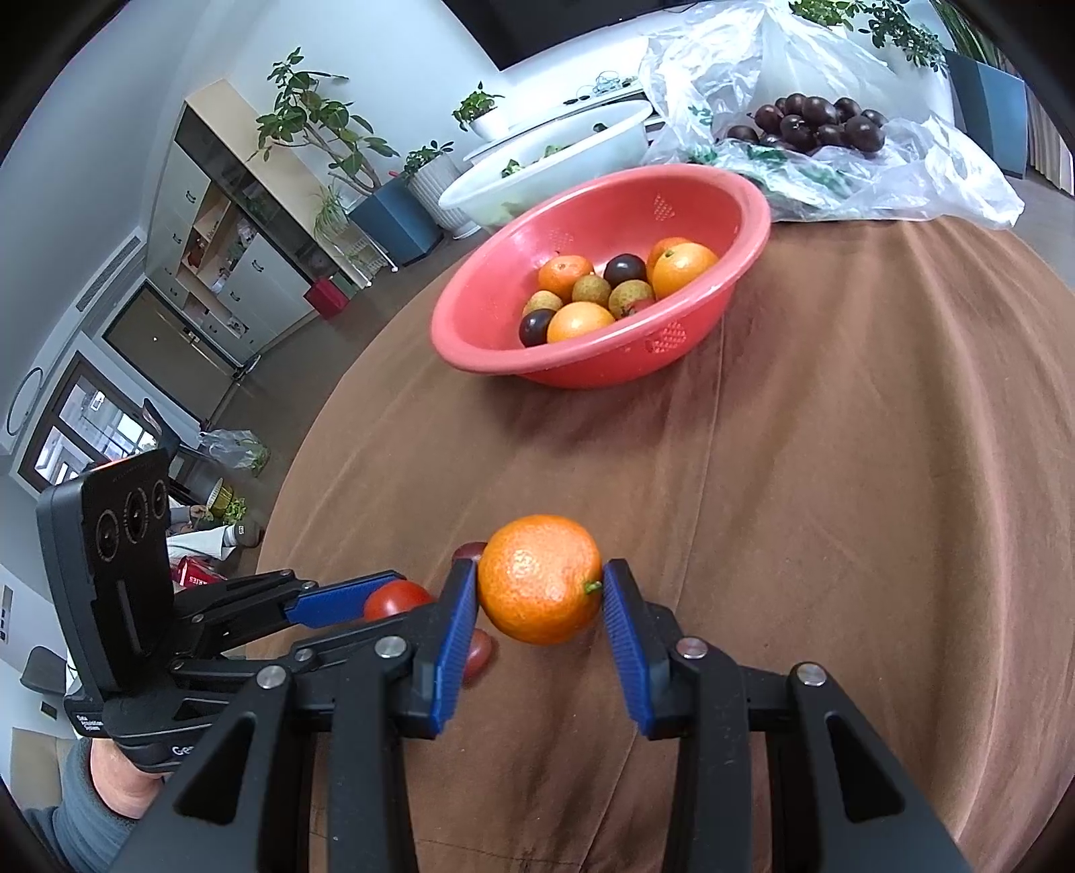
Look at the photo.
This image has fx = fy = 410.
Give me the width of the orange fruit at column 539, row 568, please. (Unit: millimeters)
35
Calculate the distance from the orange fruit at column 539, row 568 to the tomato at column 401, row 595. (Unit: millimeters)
78
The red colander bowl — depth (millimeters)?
243
